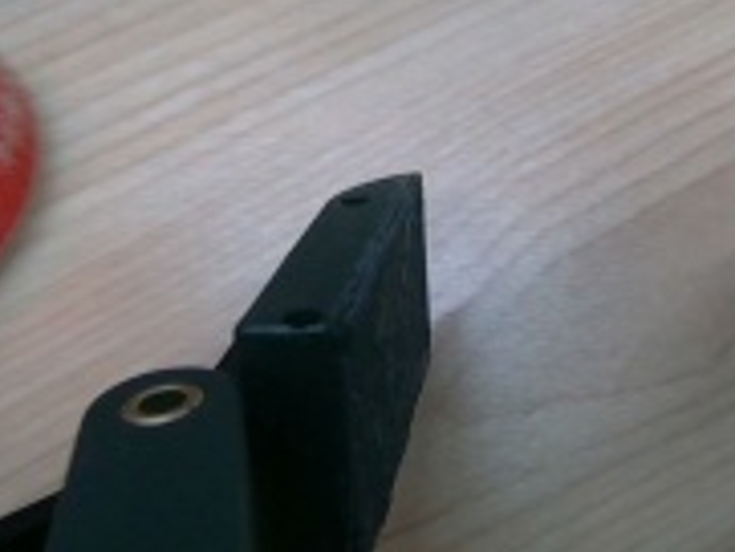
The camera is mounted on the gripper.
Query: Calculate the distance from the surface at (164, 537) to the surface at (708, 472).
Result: ~67 mm
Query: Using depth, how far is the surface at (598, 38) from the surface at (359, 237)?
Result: ~69 mm
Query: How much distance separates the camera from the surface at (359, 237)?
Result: ~81 mm
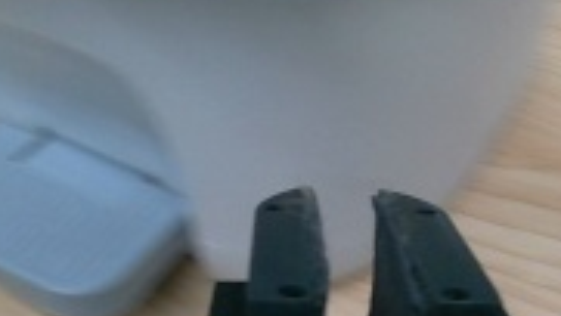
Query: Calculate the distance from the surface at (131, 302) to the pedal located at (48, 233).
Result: ~25 mm
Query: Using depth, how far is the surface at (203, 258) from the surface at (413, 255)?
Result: ~98 mm
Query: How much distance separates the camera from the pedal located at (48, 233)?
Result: ~155 mm
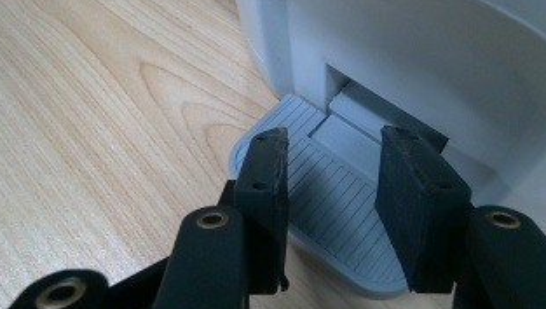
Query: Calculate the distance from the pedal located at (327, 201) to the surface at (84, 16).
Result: ~153 mm
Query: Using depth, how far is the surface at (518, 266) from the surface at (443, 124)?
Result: ~36 mm
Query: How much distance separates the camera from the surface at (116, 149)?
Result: ~141 mm
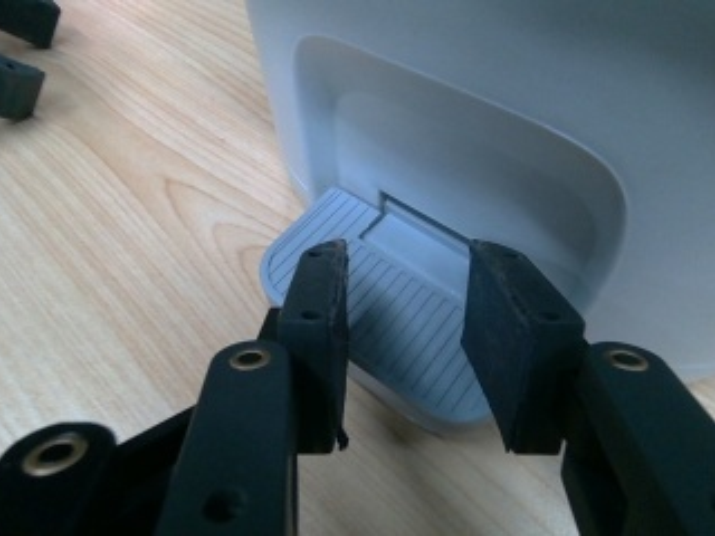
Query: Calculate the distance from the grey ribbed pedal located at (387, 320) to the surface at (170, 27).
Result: ~218 mm
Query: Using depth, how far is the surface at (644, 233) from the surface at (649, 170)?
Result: ~14 mm
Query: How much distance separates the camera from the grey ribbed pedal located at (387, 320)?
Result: ~106 mm
